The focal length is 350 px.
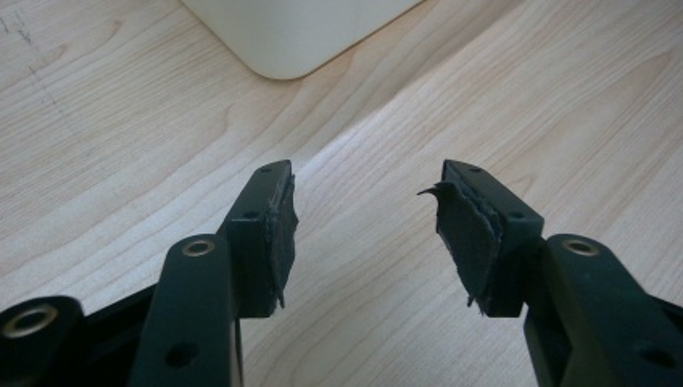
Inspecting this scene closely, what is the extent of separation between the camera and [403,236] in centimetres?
16.5

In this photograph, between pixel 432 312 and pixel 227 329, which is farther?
pixel 432 312

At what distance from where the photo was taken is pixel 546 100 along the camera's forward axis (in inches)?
7.97

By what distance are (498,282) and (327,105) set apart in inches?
5.53

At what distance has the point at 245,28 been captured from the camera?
16.6cm

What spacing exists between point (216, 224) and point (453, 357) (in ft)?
0.390

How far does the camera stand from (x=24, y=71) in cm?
19.4

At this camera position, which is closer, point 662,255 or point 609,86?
point 662,255

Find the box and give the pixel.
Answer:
(281, 39)

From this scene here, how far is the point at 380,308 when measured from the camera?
0.495 ft

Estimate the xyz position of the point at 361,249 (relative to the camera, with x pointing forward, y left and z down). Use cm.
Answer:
(16.1, -0.9, 2.5)

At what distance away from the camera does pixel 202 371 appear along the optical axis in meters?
0.047

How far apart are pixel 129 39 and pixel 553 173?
0.252 metres

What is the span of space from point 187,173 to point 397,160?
0.346 ft

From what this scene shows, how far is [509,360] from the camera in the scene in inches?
5.71

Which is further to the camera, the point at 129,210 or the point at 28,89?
the point at 28,89

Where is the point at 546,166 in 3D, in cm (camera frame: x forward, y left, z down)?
(18.4, -10.9, -1.4)

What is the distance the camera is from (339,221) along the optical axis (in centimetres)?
16.6
